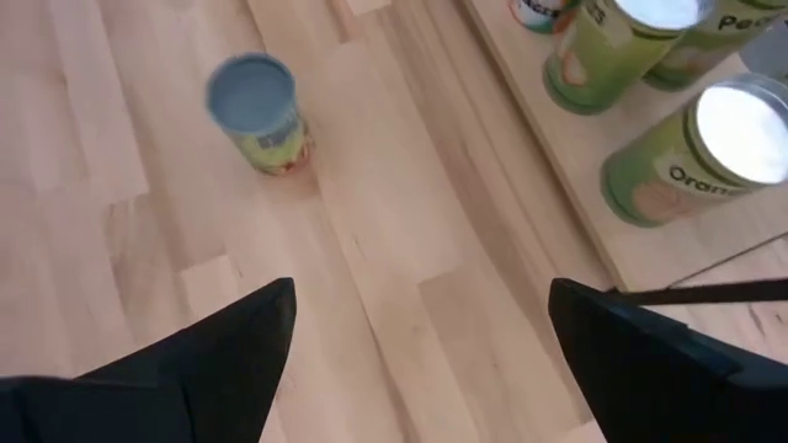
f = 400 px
Before approaching the can @ (709, 155), the arm must first move 16.0 cm to the right and 1.6 cm up.
Measured along the approach axis, the fingertips are short of the can @ (709, 155) by 11.8 cm.
